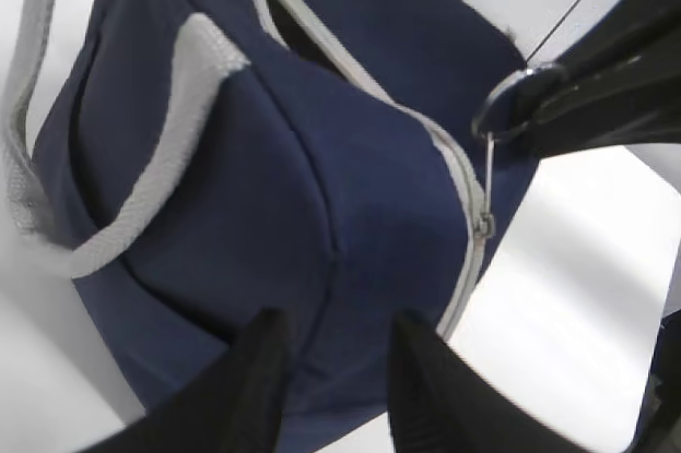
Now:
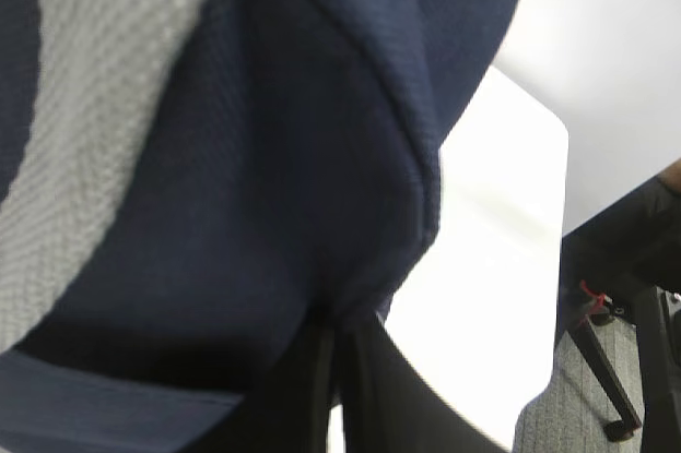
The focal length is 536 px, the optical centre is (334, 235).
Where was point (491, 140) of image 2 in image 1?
[601, 209]
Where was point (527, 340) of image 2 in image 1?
[609, 400]
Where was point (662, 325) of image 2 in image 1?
out of view
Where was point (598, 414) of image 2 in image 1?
out of view
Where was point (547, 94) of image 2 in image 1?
[670, 166]
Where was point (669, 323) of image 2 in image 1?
out of view
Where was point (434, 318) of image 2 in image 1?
[519, 367]
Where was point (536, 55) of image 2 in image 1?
hidden
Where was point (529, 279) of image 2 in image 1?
[621, 346]
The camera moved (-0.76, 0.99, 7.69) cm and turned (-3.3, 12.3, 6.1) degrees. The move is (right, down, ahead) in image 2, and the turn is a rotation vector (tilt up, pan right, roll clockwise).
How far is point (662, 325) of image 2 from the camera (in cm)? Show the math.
Match in image 1: out of view, so can't triangulate
Estimated depth ≈ 44.8 cm
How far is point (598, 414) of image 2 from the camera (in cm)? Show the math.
Match in image 1: out of view, so can't triangulate
Estimated depth ≈ 165.3 cm
